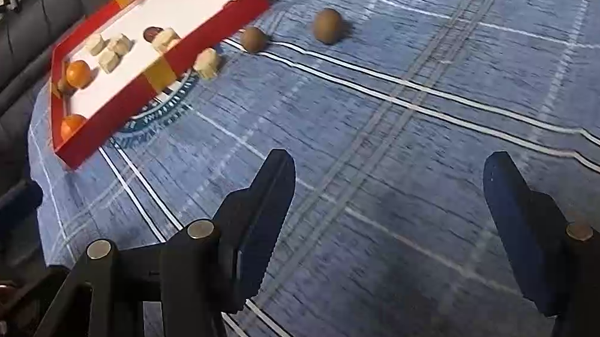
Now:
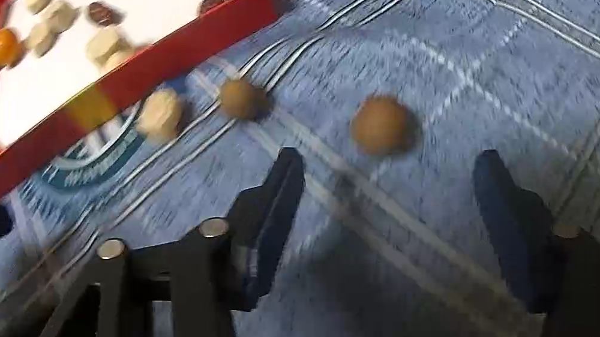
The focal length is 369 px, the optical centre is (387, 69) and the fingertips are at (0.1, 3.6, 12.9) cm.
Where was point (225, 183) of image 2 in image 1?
[250, 82]
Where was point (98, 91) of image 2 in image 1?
[164, 61]
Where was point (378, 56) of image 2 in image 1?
[326, 1]
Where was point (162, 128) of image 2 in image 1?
[209, 67]
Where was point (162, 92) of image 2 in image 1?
[205, 52]
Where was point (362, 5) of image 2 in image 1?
out of view
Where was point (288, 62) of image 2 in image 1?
[278, 19]
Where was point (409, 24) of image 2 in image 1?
out of view
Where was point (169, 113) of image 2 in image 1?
[212, 59]
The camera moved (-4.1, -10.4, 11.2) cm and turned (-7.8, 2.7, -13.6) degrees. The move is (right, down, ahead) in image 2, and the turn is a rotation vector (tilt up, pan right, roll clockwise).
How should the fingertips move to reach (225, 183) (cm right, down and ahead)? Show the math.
In image 1: (250, 82)
Lens distortion: too large to triangulate
Estimated depth ≈ 14.6 cm
Right of the camera ≈ -7.1 cm
Down from the camera ≈ 5.0 cm
From the fingertips = (right, down, depth) - fingertips = (-7.1, 5.0, 14.6) - (0.1, 3.6, 12.9) = (-7.2, 1.4, 1.7) cm
Between the fingers? no
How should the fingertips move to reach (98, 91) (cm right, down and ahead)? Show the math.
In image 1: (164, 61)
Lens distortion: too large to triangulate
Estimated depth ≈ 15.3 cm
Right of the camera ≈ -15.5 cm
Down from the camera ≈ 1.2 cm
From the fingertips = (right, down, depth) - fingertips = (-15.5, 1.2, 15.3) - (0.1, 3.6, 12.9) = (-15.6, -2.4, 2.4) cm
Between the fingers? no
